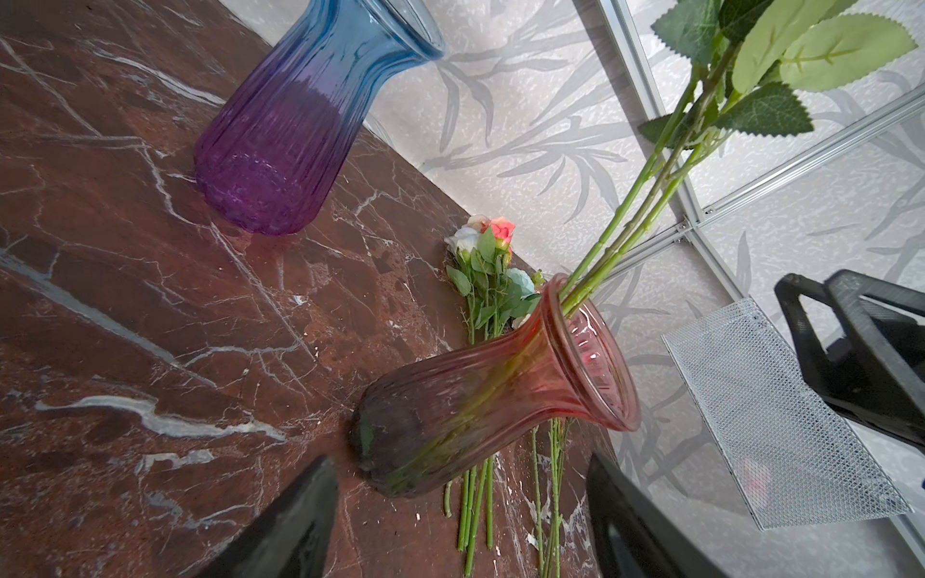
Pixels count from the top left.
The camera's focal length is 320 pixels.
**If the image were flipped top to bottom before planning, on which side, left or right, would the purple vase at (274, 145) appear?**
Left

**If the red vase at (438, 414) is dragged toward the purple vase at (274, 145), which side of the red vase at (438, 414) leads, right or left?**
Left

